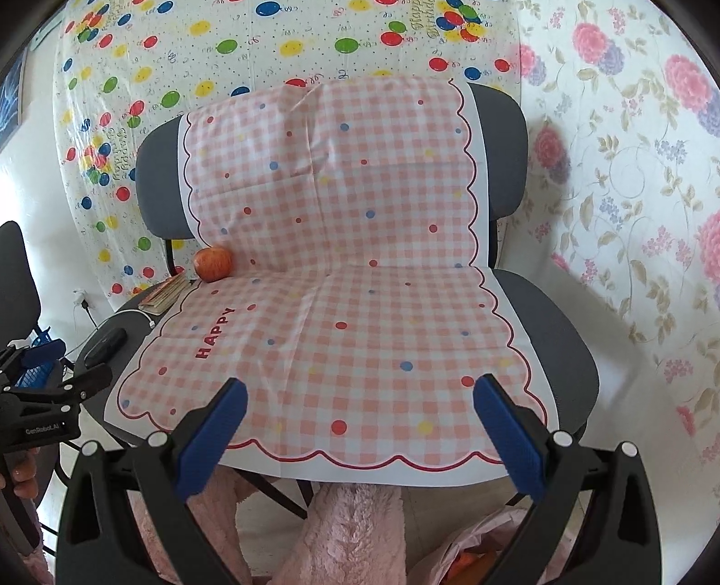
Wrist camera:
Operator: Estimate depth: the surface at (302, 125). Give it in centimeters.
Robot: approx. 40.6cm
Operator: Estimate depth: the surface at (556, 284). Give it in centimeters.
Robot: approx. 59.2cm
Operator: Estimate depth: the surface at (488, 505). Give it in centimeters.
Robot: approx. 48.8cm
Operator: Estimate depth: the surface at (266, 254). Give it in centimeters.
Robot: approx. 51.9cm
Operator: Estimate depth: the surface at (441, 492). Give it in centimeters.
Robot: approx. 53.9cm
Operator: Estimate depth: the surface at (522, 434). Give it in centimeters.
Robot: approx. 6.7cm
